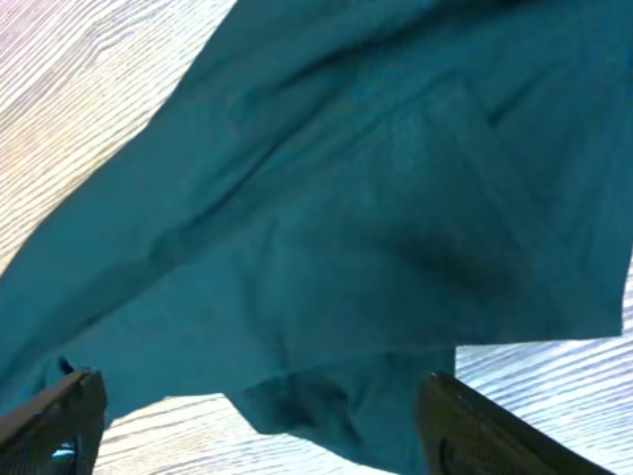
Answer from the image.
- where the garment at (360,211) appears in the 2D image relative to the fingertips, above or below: above
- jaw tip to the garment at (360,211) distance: 16.3 centimetres
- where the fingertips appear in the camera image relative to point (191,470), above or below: above
